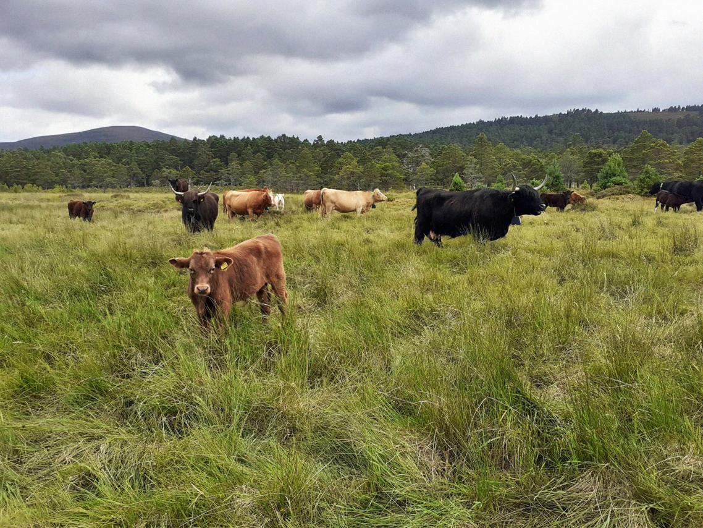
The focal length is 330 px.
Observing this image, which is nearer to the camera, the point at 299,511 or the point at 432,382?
the point at 299,511

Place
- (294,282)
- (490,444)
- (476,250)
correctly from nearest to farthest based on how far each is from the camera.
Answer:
1. (490,444)
2. (294,282)
3. (476,250)

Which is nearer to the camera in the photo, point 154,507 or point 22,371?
point 154,507

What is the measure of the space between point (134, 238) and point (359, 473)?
847 centimetres

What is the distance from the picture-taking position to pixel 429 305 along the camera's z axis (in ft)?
12.9

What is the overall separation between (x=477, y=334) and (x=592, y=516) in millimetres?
1414

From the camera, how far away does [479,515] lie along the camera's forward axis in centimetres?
147

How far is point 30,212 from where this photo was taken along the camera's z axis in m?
18.8

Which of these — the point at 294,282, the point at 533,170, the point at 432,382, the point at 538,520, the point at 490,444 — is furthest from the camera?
the point at 533,170

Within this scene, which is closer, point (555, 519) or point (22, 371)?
point (555, 519)

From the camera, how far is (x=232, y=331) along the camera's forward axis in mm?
3064

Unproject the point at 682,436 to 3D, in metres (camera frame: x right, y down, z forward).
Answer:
(1.69, 0.88, 1.71)

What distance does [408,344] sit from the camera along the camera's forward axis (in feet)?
9.71

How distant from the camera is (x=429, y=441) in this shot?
1.88m

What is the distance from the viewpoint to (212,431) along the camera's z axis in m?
2.01

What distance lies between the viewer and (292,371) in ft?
8.30

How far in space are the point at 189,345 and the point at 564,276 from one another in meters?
5.20

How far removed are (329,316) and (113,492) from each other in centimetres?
237

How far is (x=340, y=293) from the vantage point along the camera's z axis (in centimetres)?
456

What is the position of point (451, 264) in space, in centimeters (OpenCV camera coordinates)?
(194, 1, 648)

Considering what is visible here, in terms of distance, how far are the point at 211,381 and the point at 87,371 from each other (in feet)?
3.32

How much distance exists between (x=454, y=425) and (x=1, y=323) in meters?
4.34

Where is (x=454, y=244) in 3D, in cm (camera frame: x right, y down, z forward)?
(259, -49, 838)
